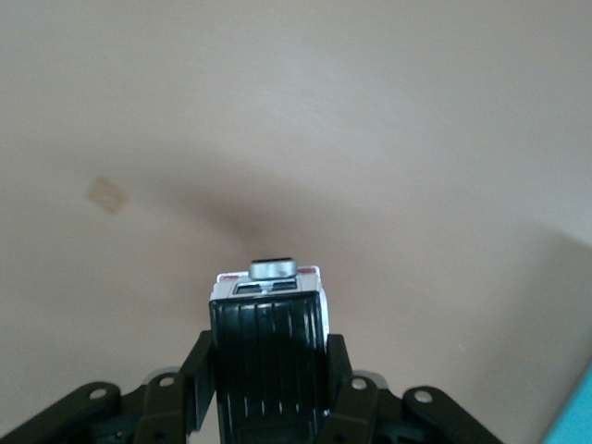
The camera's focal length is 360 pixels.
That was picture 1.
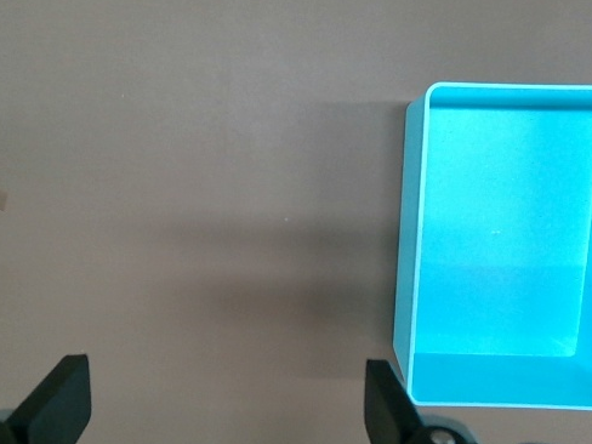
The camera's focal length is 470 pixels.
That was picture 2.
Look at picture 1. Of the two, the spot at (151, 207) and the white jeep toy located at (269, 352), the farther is the spot at (151, 207).
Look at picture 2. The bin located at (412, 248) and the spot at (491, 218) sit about 13.0 cm from each other.
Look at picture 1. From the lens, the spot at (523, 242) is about 32.6 cm away.
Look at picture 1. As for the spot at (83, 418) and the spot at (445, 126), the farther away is the spot at (445, 126).
